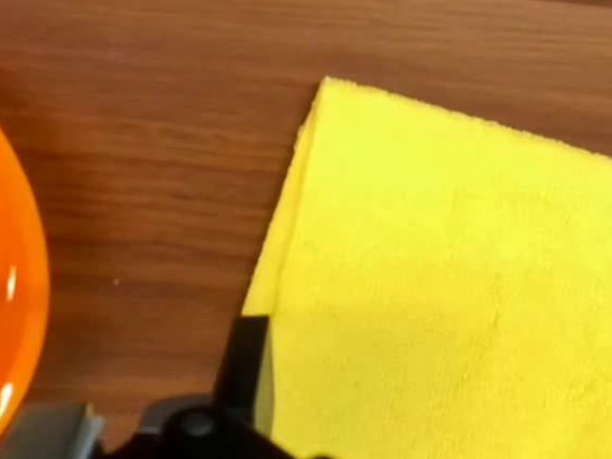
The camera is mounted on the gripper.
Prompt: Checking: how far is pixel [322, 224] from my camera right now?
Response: 273 millimeters.

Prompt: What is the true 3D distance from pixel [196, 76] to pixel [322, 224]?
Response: 65 millimeters.

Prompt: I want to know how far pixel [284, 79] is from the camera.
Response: 272 millimeters.

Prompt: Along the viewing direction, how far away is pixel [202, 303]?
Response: 285 millimeters.

